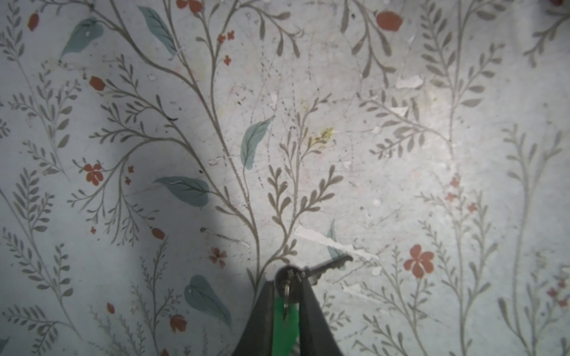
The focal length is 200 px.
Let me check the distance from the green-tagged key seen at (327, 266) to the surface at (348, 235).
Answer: 2 cm
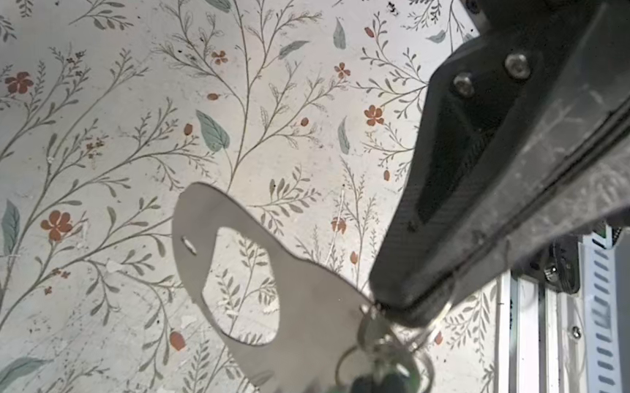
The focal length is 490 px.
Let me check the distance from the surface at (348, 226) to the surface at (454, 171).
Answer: 25 cm
